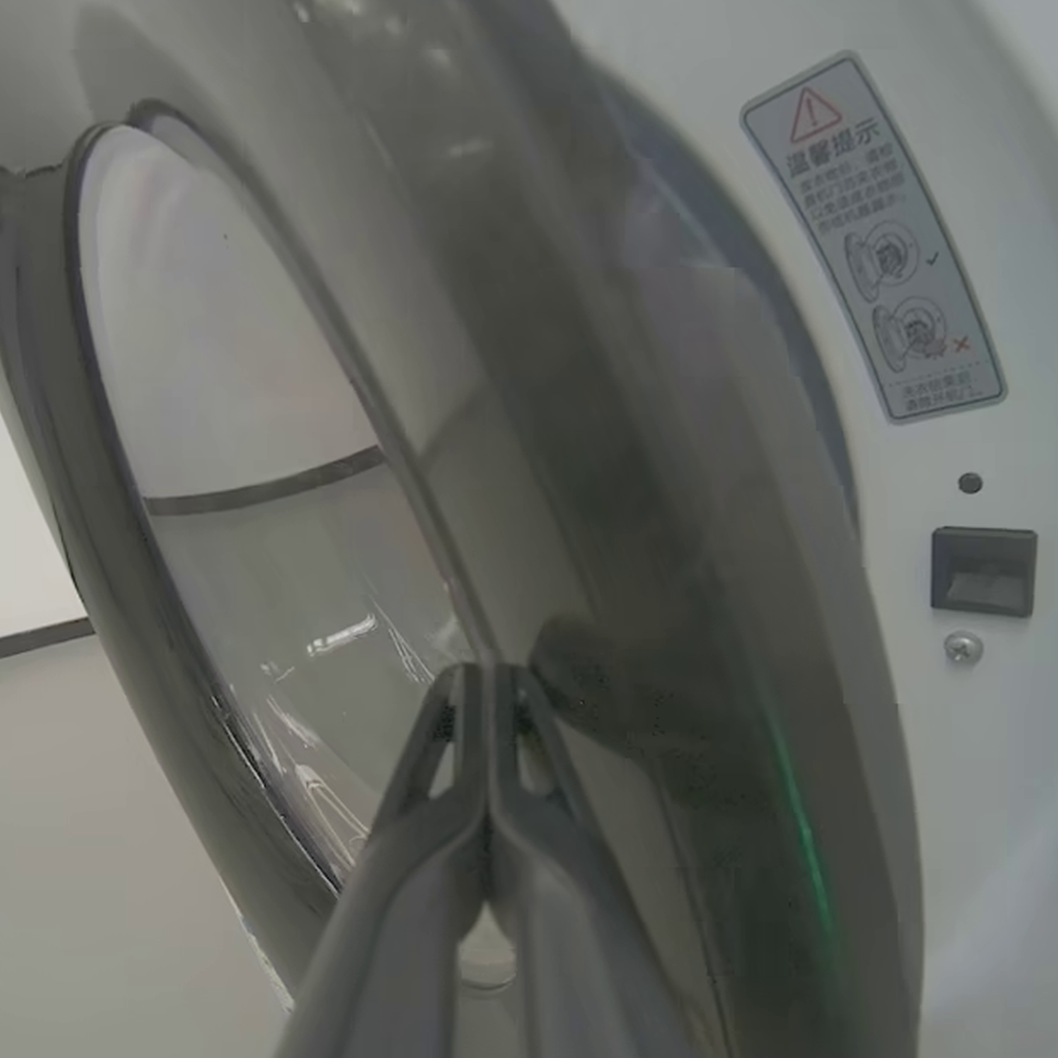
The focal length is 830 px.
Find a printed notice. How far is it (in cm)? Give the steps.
Position in the image: (822, 130)
Edges: (797, 81), (962, 408)
Span in the image = sqrt((962 - 797)^2 + (408 - 81)^2) = 366 px
Physical span ≈ 7.9 cm
Depth = focal length * physical span / span in the image = 830 * 7.9 / 366 = 17.9 cm
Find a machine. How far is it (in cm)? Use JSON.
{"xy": [828, 338], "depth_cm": 19.3}
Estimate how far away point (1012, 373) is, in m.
0.169
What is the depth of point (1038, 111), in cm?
13.8
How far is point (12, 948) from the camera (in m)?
0.835
